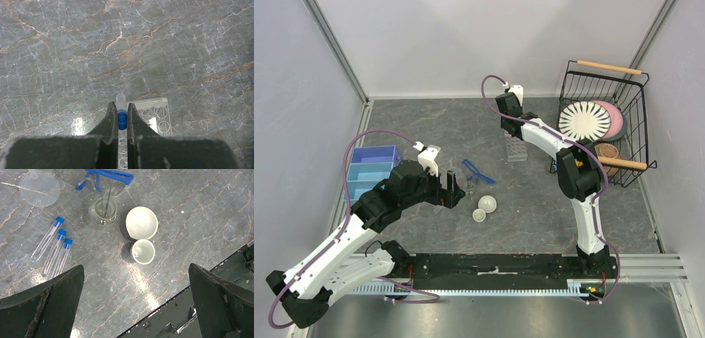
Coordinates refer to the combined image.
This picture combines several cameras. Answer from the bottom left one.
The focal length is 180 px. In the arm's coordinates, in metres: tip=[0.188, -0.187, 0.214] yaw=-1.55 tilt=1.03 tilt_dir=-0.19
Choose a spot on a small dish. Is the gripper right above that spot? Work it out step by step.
Small dish: at (143, 251)
Where the gripper would land: (101, 268)
Offset right in the picture ≈ 0.074 m
Offset up in the picture ≈ 0.030 m
Picture right, in the arm's axes = (cos(yaw), sin(yaw)) = (cos(-1.55), sin(-1.55)) = (0.021, -1.000)
Picture up, in the arm's axes = (-sin(yaw), cos(yaw)) = (1.000, 0.021)
Move = offset right · picture right + offset up · picture up = 0.074 · (0.021, -1.000) + 0.030 · (1.000, 0.021) = (0.032, -0.073) m
Target = tip + move = (0.188, -0.187) + (0.032, -0.073) = (0.220, -0.260) m
Distance to move = √(0.032² + (-0.073)²) = 0.080 m
Lined up (within 0.02 m)? 0.080 ≥ 0.02, so no
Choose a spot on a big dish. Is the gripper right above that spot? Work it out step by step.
Big dish: at (141, 222)
Where the gripper would land: (101, 268)
Offset right in the picture ≈ 0.073 m
Offset up in the picture ≈ 0.089 m
Picture right, in the arm's axes = (cos(yaw), sin(yaw)) = (cos(-1.55), sin(-1.55)) = (0.021, -1.000)
Picture up, in the arm's axes = (-sin(yaw), cos(yaw)) = (1.000, 0.021)
Move = offset right · picture right + offset up · picture up = 0.073 · (0.021, -1.000) + 0.089 · (1.000, 0.021) = (0.091, -0.071) m
Target = tip + move = (0.188, -0.187) + (0.091, -0.071) = (0.279, -0.258) m
Distance to move = √(0.091² + (-0.071)²) = 0.115 m
Lined up (within 0.02 m)? 0.115 ≥ 0.02, so no
